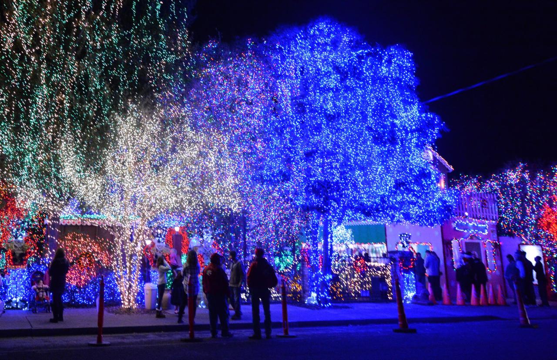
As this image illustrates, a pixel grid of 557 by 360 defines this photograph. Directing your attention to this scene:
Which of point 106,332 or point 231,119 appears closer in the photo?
point 106,332

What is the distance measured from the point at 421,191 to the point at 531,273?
16.4ft

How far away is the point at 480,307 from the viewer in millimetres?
19062

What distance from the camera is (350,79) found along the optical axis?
61.1 ft

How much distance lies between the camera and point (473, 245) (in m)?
24.2

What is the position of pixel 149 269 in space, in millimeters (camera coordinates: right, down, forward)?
(-4545, 3134, 19828)

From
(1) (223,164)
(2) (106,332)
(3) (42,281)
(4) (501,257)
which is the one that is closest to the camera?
(2) (106,332)

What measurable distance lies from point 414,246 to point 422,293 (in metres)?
3.86

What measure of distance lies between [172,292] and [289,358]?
275 inches

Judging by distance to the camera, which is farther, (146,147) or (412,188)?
(412,188)

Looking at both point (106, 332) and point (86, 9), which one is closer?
point (106, 332)

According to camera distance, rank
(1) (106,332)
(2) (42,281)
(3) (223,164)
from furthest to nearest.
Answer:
1. (3) (223,164)
2. (2) (42,281)
3. (1) (106,332)

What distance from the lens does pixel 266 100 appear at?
1897 centimetres

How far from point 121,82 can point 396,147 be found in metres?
9.79

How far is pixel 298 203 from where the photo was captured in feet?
59.6

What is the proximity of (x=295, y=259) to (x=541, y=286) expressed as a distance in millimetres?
9047

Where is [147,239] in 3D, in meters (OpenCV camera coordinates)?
(-4.57, 2.06, 19.67)

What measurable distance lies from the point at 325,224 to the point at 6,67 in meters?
11.3

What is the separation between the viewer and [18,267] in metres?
18.8

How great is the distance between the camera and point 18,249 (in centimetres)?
2158

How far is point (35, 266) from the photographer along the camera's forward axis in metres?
16.7

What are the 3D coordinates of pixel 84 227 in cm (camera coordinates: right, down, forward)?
(-815, 198, 2362)

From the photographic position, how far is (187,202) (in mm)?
16953
